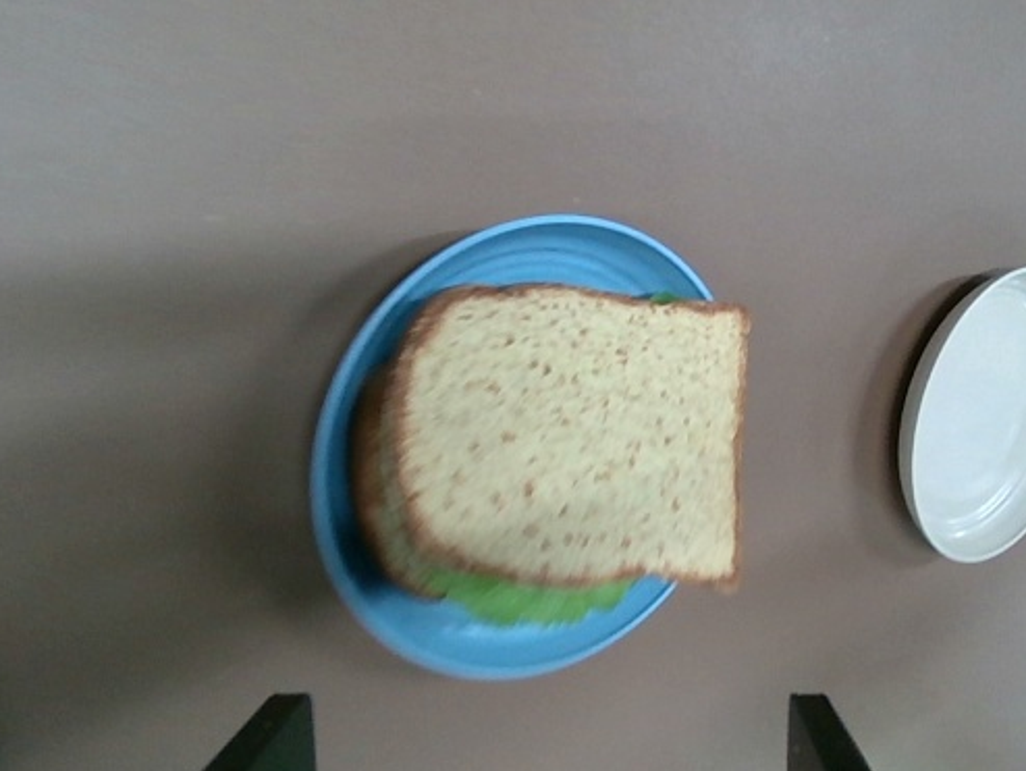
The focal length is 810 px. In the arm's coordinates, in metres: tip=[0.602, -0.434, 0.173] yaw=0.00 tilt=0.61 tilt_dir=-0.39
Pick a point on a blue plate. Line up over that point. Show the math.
Blue plate: at (343, 501)
Going straight down, the gripper lands at: (335, 464)
Gap right in the image ≈ 0.002 m
Gap up in the image ≈ -0.017 m
Image right, in the arm's axes = (cos(yaw), sin(yaw)) = (cos(0.00), sin(0.00)) = (1.000, 0.000)
Image up, in the arm's axes = (-sin(yaw), cos(yaw)) = (0.000, 1.000)
Move = gap right · image right + gap up · image up = 0.002 · (1.000, 0.000) + (-0.017) · (0.000, 1.000) = (0.002, -0.017) m
New position = tip + move = (0.602, -0.434) + (0.002, -0.017) = (0.604, -0.451) m
Distance to move = √(0.002² + (-0.017)²) = 0.017 m
Lined up before the move (within 0.02 m)? 0.017 < 0.02, so yes
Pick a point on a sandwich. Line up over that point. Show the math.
Sandwich: at (568, 439)
Going straight down, the gripper lands at: (335, 464)
Gap right in the image ≈ 0.064 m
Gap up in the image ≈ 0.015 m
Image right, in the arm's axes = (cos(yaw), sin(yaw)) = (cos(0.00), sin(0.00)) = (1.000, 0.000)
Image up, in the arm's axes = (-sin(yaw), cos(yaw)) = (0.000, 1.000)
Move = gap right · image right + gap up · image up = 0.064 · (1.000, 0.000) + 0.015 · (0.000, 1.000) = (0.064, 0.015) m
New position = tip + move = (0.602, -0.434) + (0.064, 0.015) = (0.666, -0.419) m
Distance to move = √(0.064² + 0.015²) = 0.066 m
Lined up before the move (within 0.02 m)? 0.066 ≥ 0.02, so no
